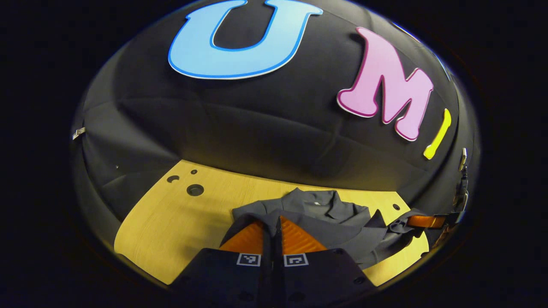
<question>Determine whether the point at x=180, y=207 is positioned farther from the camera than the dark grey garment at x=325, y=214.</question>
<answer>nope</answer>
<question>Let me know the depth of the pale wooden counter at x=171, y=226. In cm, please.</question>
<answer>The pale wooden counter at x=171, y=226 sits about 22.8 centimeters away.</answer>
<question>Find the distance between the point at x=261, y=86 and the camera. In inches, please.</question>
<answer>9.6 inches, roughly.</answer>
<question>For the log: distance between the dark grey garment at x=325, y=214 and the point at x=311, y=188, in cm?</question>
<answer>It comes to 12.6 centimeters.</answer>
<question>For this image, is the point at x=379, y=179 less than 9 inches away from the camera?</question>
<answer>nope</answer>
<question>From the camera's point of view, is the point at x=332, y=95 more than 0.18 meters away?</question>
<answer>yep</answer>
